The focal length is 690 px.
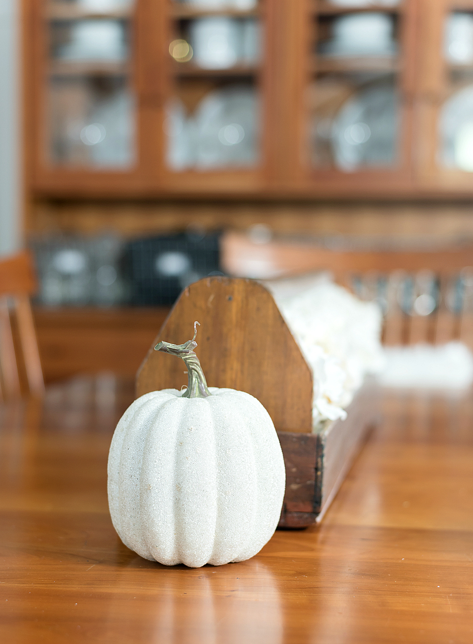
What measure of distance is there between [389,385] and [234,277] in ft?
2.80

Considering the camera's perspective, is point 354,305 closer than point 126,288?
Yes

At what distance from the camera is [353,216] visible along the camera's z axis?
271 cm

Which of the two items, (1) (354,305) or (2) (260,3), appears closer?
(1) (354,305)

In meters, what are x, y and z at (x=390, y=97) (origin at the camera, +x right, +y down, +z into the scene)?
(0.56, -0.81, 2.47)

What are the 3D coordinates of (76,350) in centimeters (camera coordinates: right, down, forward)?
(-57, 10, 244)

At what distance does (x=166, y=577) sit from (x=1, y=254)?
2.58 metres

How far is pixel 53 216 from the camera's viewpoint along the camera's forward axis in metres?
2.81

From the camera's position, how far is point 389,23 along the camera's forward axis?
243 centimetres

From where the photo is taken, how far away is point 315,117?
2.54 metres

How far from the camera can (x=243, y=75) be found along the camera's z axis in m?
2.52

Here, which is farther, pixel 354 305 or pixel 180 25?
pixel 180 25

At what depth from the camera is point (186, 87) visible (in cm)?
258

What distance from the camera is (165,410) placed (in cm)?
44

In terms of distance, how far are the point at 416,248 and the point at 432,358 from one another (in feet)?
1.19

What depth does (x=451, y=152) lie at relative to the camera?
8.02ft

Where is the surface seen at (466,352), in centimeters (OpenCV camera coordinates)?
(55, 7, 165)

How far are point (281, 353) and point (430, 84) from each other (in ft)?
7.10

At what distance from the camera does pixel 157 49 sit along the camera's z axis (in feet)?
8.21

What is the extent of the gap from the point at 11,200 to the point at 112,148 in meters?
0.56

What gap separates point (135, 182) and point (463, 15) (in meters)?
1.31
